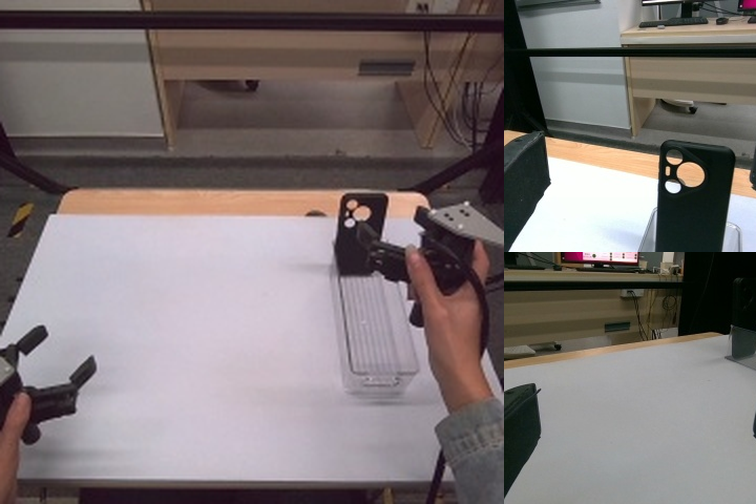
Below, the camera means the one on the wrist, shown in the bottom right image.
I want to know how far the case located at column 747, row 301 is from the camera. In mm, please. roughly 480 millimetres
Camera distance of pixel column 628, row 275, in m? roughly 1.54 metres
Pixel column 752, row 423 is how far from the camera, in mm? roughly 299 millimetres
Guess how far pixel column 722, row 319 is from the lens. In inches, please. roughly 56 inches
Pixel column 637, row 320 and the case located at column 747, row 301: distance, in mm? roughly 1309 millimetres
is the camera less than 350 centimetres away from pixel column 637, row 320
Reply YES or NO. YES
